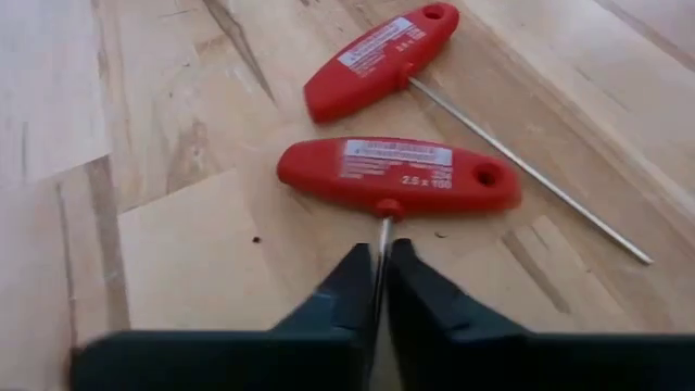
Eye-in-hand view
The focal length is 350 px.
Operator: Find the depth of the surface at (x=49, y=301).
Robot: 10.5cm.
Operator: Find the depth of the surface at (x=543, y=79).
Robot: 13.5cm.
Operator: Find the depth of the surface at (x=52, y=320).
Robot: 10.2cm.
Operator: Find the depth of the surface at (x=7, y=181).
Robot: 12.6cm.
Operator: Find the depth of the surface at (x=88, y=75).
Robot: 14.8cm.
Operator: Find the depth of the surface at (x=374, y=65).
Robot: 13.3cm.
